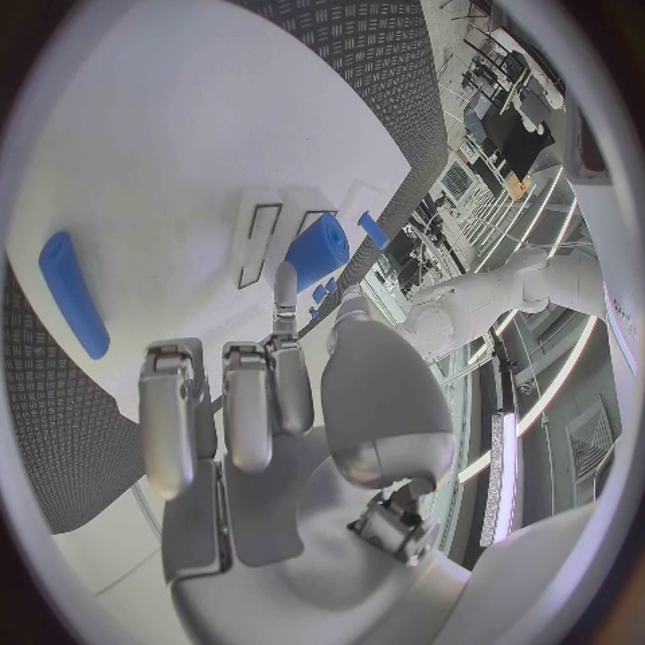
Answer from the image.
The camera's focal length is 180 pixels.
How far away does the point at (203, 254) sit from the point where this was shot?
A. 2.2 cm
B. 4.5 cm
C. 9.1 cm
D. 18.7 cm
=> C. 9.1 cm
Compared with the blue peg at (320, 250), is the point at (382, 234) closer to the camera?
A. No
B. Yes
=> A. No
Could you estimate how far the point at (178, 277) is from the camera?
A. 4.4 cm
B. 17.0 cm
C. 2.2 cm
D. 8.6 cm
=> D. 8.6 cm
